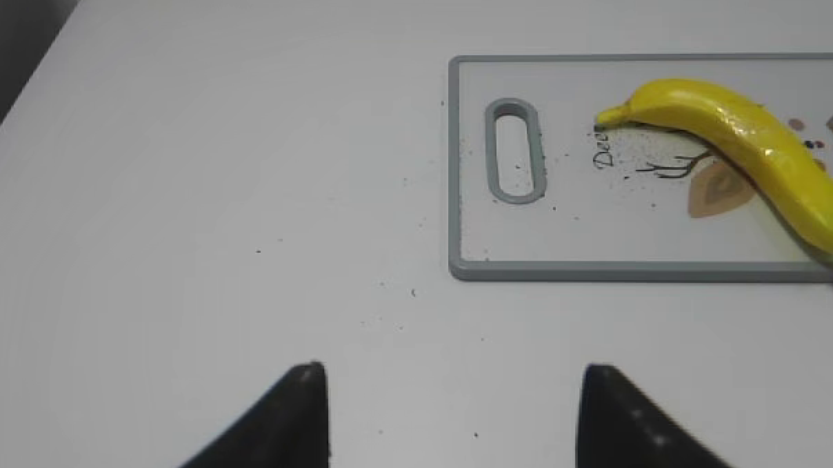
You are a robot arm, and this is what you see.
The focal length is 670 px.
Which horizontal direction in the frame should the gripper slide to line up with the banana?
right
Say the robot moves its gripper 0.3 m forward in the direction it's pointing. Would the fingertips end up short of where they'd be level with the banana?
yep
